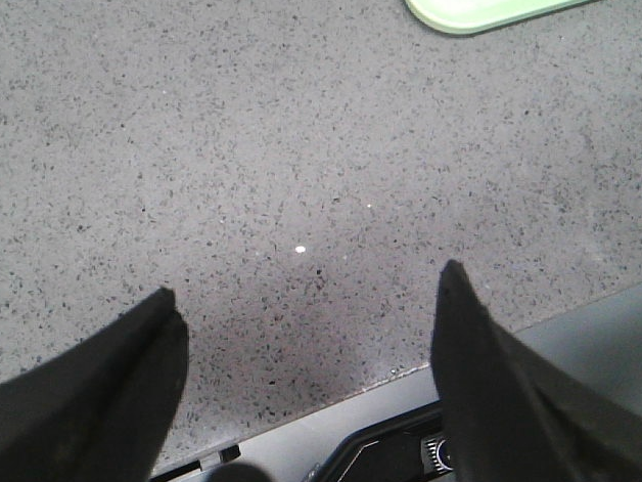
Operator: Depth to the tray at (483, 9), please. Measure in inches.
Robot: 12.0 inches
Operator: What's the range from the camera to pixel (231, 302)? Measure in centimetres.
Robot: 25.7 centimetres
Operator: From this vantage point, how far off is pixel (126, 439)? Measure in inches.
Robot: 3.4 inches
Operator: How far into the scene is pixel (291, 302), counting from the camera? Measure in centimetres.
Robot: 25.8 centimetres
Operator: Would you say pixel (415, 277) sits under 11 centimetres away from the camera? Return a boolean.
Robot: False
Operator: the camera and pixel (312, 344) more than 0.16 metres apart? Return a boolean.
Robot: True
